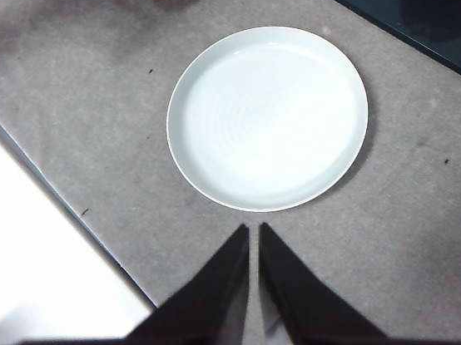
Prompt: Let's figure out how wide the plate is. I need it in cm.
Response: 18.7 cm

Prompt: Estimate depth: the plate. I need it in cm.
Response: 35.8 cm

Prompt: How far off is the tray from whoever took this picture? I need it in cm.
Response: 35.7 cm

Prompt: What's the spatial distance between the plate at (x=266, y=117) and the tray at (x=445, y=22)? I need it in cm.
Response: 19.1 cm

